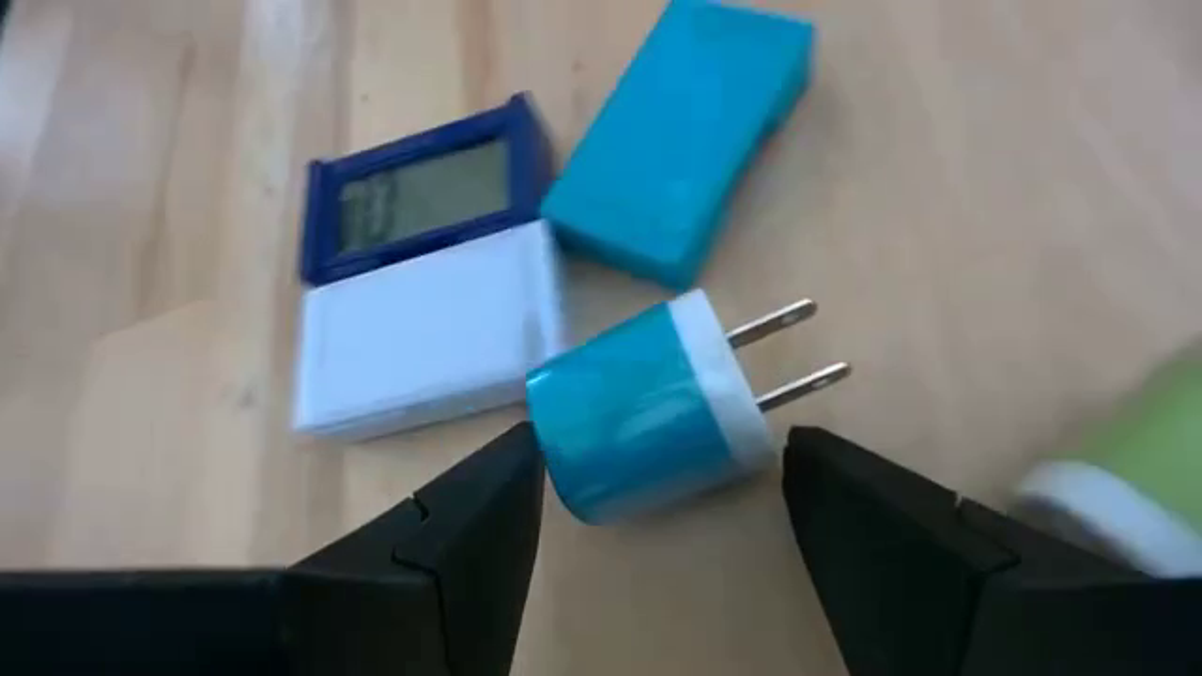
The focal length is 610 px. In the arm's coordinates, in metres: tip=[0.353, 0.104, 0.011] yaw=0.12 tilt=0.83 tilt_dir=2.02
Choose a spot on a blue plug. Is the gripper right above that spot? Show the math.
Blue plug: at (647, 414)
Spot straight below the gripper: (662, 445)
Error right in the picture ≈ 0.002 m
Error up in the picture ≈ 0.001 m
Picture right, in the arm's axes = (cos(yaw), sin(yaw)) = (cos(0.12), sin(0.12)) = (0.993, 0.120)
Picture up, in the arm's axes = (-sin(yaw), cos(yaw)) = (-0.120, 0.993)
Move = error right × picture right + error up × picture up = 0.002 × (0.993, 0.120) + 0.001 × (-0.120, 0.993) = (0.002, 0.001) m
Goal = tip + move = (0.353, 0.104) + (0.002, 0.001) = (0.355, 0.105) m
Distance to move = √(0.002² + 0.001²) = 0.002 m
Lined up (within 0.02 m)? 0.002 < 0.02, so yes
